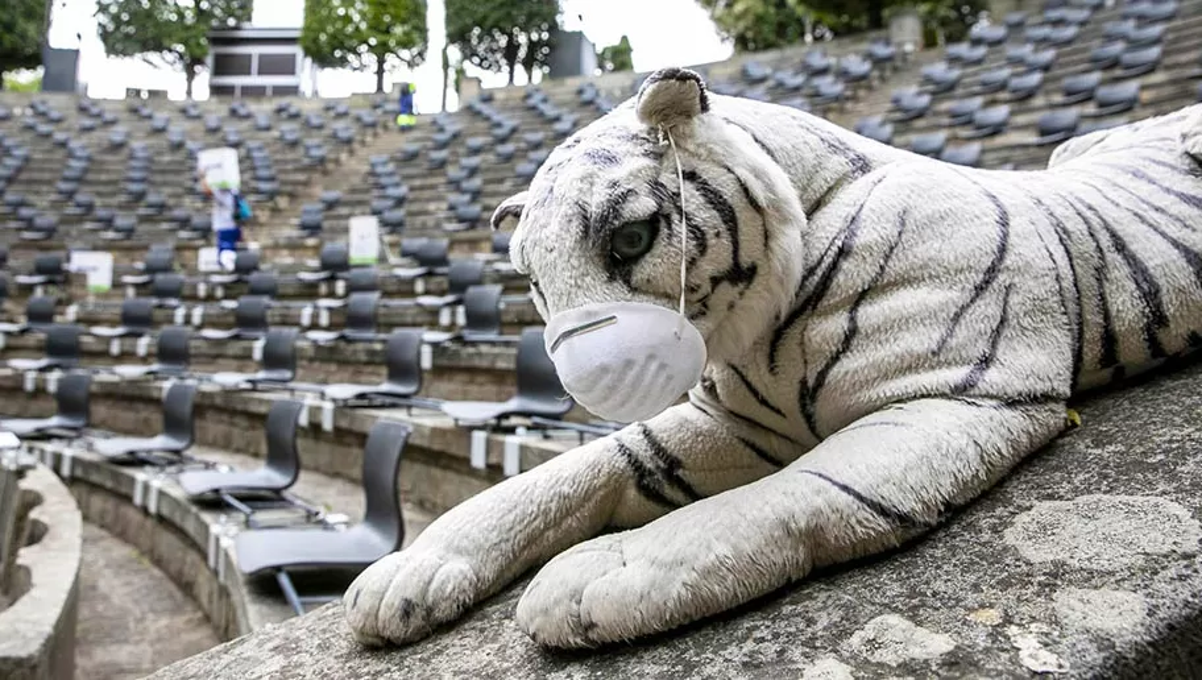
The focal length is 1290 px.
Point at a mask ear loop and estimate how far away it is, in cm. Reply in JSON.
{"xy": [682, 218], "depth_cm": 99.5}
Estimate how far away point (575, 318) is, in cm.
96.5
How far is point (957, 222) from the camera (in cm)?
109.8
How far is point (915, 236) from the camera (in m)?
1.079
